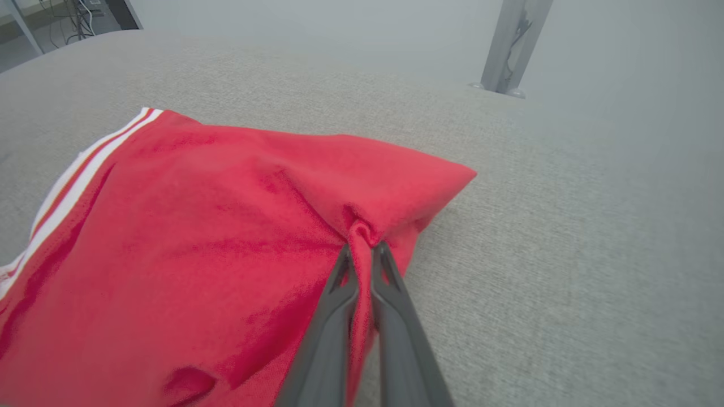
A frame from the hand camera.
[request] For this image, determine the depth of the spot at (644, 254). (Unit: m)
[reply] roughly 0.155 meters
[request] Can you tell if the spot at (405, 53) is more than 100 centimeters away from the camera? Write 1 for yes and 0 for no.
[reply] 0
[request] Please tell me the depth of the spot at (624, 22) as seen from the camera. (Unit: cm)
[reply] roughly 38.9 centimeters
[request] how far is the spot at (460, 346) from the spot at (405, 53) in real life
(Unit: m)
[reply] roughly 0.590 meters
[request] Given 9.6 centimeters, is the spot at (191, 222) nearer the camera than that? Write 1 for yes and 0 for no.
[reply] 0
